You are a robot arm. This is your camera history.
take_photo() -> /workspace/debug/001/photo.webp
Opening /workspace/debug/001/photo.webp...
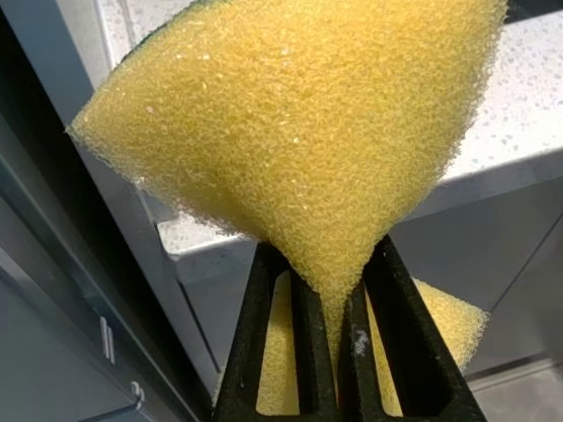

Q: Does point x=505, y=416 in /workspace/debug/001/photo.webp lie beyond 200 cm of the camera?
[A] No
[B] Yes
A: [A]
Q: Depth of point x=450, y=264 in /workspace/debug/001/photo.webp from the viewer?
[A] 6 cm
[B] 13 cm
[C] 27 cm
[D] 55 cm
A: [D]
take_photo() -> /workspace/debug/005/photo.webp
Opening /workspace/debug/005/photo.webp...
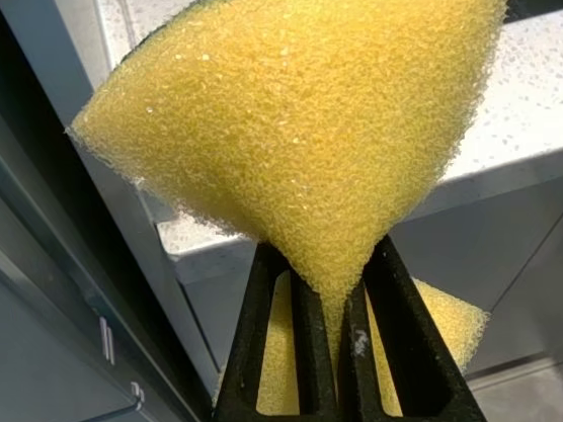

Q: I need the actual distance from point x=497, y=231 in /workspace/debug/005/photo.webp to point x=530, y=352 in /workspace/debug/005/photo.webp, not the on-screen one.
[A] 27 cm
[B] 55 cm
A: [B]
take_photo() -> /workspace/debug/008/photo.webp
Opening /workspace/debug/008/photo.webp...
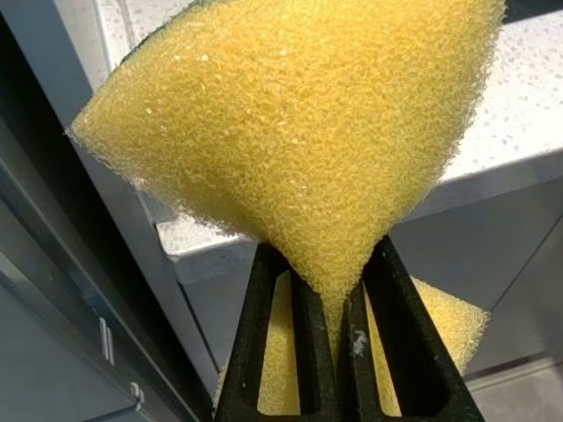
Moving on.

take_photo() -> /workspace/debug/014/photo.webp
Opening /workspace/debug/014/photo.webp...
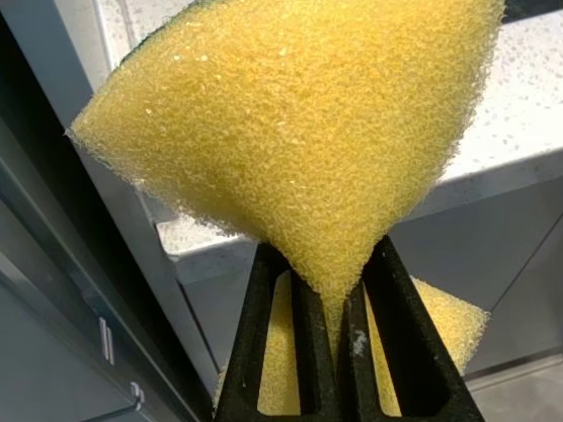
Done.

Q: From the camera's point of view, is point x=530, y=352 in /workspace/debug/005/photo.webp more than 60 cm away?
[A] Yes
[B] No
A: [A]
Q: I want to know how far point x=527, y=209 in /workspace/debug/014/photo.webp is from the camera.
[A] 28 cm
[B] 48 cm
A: [B]
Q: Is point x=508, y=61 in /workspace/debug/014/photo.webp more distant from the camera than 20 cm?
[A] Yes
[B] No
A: [A]
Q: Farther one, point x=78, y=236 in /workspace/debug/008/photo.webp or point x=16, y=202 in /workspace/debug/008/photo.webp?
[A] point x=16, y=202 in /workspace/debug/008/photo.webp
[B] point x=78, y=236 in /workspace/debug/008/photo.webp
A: [B]
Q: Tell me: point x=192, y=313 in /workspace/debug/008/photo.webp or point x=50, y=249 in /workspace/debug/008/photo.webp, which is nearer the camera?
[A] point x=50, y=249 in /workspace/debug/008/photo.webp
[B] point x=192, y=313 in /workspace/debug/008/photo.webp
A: [A]
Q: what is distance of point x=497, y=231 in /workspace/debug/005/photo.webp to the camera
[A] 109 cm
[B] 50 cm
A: [B]
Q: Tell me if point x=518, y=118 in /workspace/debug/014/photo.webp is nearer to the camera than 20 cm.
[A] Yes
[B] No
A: [B]
